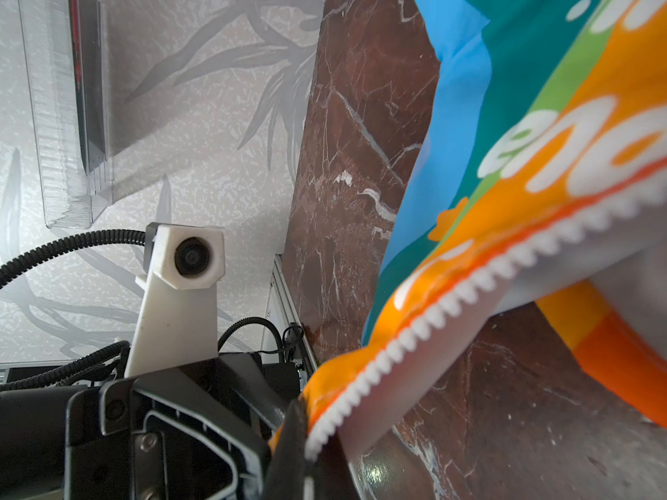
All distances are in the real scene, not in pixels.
The distance from the point at (x=505, y=373) to the point at (x=507, y=356) is 9 mm.
Relative to the camera, the point at (x=113, y=53) sits at a depth of 425 mm.
The point at (x=279, y=318) and the point at (x=499, y=384) differ in depth, and the closer of them is the point at (x=499, y=384).
The distance between the camera and the point at (x=249, y=392) comes out to 125 mm.
As the crow flies, the point at (x=249, y=392) to the point at (x=499, y=384) is 129 mm.
Measured from the camera, the point at (x=134, y=275) is 572 mm away.
Between the point at (x=279, y=318) and the point at (x=134, y=275), the distance is 328 mm.
